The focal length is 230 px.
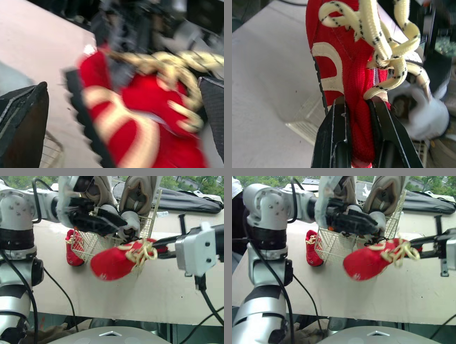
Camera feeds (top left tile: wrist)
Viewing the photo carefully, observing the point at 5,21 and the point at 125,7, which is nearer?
the point at 125,7

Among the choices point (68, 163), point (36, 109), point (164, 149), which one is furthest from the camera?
point (68, 163)

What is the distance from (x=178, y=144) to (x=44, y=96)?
8.3cm

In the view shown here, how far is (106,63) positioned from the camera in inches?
6.78

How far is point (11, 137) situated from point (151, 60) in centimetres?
11.2

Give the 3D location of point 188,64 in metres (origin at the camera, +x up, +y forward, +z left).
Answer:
(0.013, 0.154, -0.051)

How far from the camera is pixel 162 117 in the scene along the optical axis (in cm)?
14.0

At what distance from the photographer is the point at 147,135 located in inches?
5.34

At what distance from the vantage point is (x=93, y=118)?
15.0 cm

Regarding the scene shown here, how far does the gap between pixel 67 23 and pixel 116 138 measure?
0.635 m

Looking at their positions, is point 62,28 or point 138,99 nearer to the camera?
point 138,99

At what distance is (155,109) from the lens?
136mm

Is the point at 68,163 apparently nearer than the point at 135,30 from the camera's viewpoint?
No

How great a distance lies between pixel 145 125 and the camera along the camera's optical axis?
14.0 cm

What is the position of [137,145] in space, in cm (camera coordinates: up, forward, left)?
(-3.5, 13.3, -1.5)

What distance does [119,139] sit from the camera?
0.138m

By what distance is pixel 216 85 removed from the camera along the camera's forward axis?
9.1 cm

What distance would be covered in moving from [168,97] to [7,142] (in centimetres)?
9.9

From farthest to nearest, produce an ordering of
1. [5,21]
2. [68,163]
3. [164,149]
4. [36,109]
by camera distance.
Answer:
[5,21] → [68,163] → [164,149] → [36,109]

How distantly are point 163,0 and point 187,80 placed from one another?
0.222 feet

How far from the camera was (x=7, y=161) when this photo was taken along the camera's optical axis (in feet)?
0.199

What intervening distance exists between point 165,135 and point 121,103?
3.4cm

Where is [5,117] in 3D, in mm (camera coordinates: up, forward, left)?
(-10, 68, 32)
